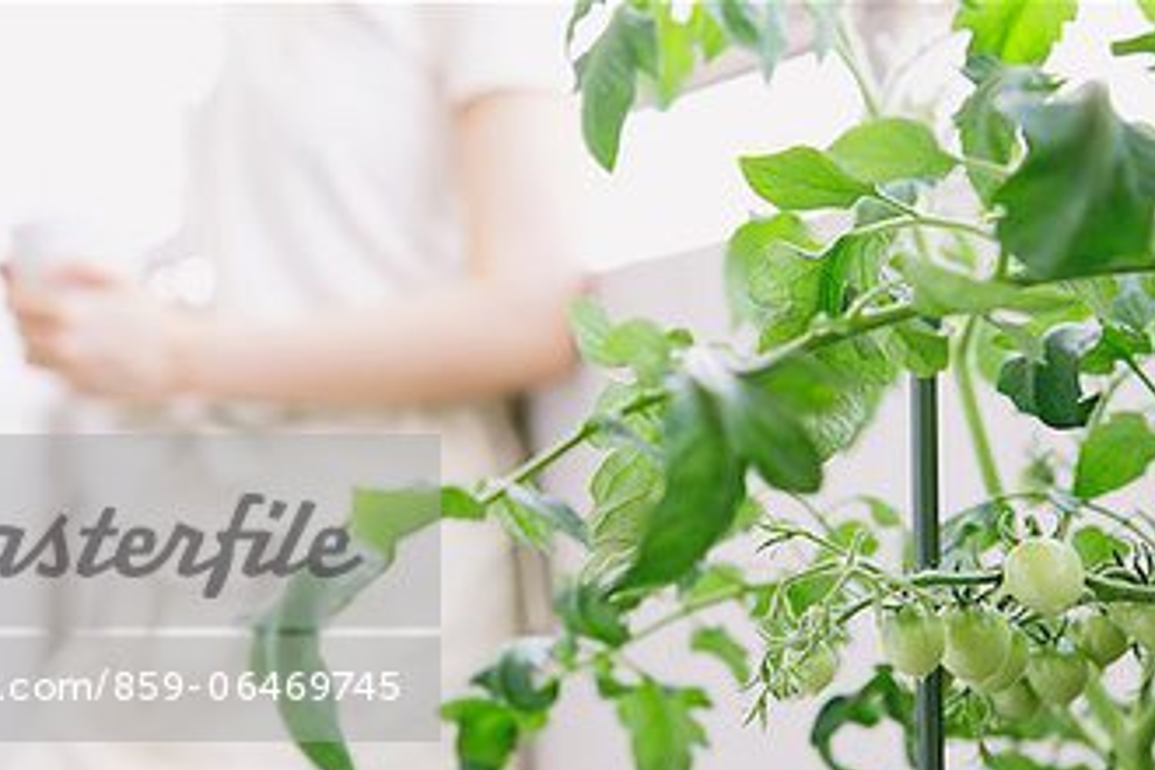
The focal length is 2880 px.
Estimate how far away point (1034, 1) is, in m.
1.34
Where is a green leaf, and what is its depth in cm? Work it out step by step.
Location: (687, 491)
Edge pixels: (666, 582), (708, 393)
Size in pixels = sqrt((708 - 666)^2 + (582 - 393)^2) = 194 px
Physical size: about 6.6 cm
Depth = focal length * physical size / size in pixels = 2880 * 6.6 / 194 = 98.0 cm
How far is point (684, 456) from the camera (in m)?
0.99
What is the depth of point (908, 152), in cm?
120.2
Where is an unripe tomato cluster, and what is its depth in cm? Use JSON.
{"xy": [1051, 631], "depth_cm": 127.2}
